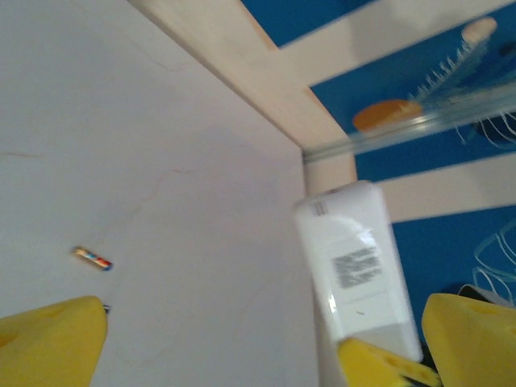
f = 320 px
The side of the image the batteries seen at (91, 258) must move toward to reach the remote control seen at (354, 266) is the right.
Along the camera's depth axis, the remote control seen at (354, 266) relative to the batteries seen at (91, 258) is closer.
